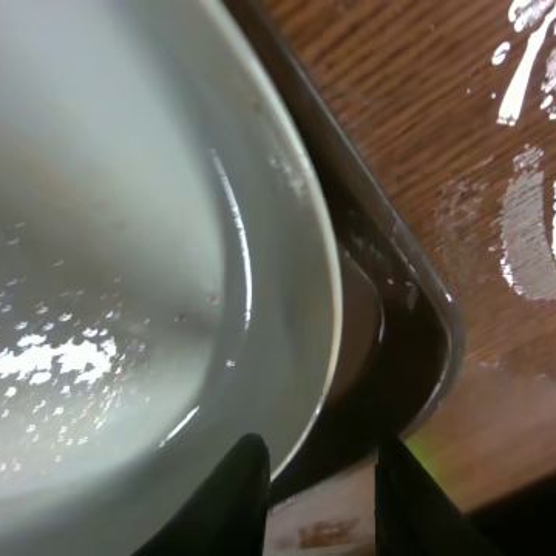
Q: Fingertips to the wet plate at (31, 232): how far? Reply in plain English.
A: Approximately 6.5 centimetres.
